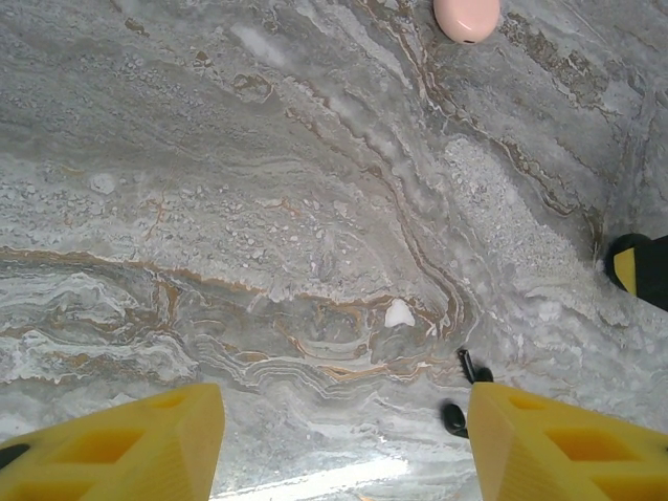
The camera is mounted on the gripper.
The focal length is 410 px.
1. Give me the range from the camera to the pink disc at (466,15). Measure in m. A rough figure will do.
0.27 metres
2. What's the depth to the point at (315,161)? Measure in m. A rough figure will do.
0.24 metres
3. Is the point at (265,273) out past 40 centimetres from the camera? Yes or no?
No
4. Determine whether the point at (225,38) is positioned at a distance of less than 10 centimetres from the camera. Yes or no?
No
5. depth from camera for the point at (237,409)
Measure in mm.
218 millimetres
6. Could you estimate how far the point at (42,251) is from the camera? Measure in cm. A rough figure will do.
19 centimetres
